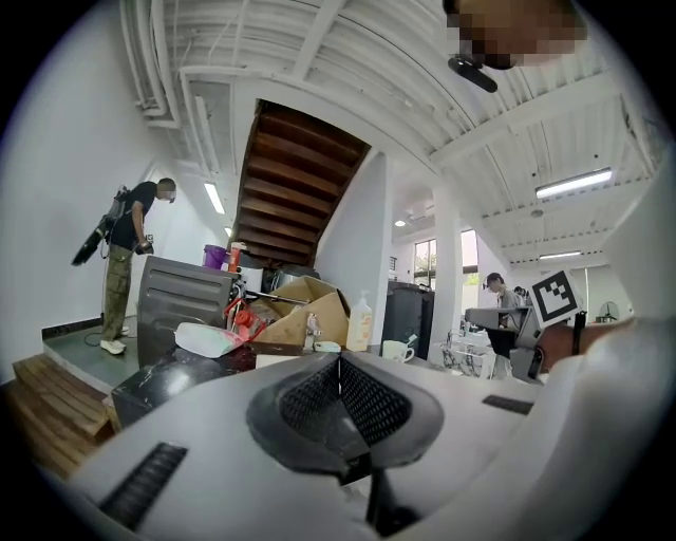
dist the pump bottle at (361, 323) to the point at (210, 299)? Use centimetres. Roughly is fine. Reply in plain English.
It comes to 78 cm.
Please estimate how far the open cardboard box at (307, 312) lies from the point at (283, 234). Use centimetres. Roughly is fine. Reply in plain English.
Somewhere around 199 cm.
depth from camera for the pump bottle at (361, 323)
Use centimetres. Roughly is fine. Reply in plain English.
77 cm or so.
